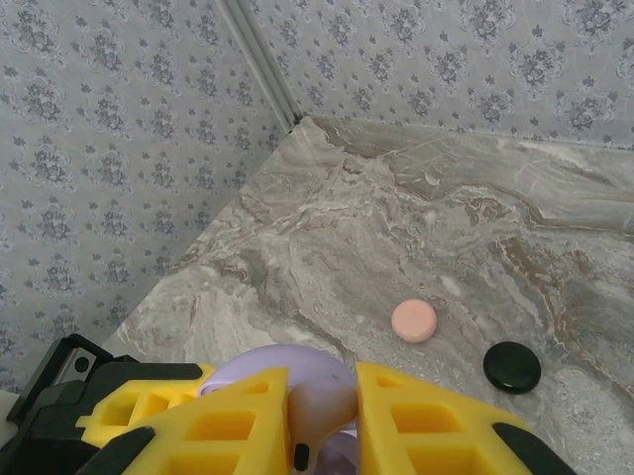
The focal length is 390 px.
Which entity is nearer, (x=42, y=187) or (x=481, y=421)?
(x=481, y=421)

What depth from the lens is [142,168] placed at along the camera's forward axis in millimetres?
649

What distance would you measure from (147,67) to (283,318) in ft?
1.484

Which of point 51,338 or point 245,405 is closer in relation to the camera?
point 245,405

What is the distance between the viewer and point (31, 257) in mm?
562

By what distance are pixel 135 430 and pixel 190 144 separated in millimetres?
702

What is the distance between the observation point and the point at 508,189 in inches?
19.86

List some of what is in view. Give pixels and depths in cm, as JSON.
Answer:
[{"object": "pale earbud", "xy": [319, 405], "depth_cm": 8.8}, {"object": "pink case", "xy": [412, 322], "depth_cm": 42.3}, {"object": "black case", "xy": [512, 365], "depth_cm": 35.9}]

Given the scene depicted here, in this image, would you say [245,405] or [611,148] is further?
[611,148]

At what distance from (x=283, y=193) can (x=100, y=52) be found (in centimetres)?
34.2

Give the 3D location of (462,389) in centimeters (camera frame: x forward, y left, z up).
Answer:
(37.9, -14.1, -15.1)

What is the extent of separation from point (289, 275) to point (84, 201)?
1.124 ft

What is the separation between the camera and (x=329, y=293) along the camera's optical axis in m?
0.511

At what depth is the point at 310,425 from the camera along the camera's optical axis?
8.7 cm

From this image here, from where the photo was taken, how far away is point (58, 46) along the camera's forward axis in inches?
20.48

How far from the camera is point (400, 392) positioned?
0.075 m

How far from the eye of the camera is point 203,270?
0.630 metres

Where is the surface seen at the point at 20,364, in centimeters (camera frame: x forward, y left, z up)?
(58.9, 45.9, -19.7)
